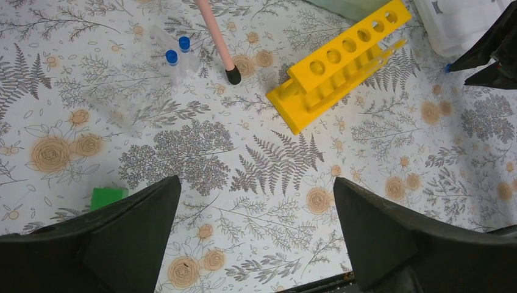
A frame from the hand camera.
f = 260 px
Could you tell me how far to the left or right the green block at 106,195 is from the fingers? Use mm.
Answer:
left by 173 millimeters
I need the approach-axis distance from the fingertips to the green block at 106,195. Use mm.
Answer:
around 69 millimeters
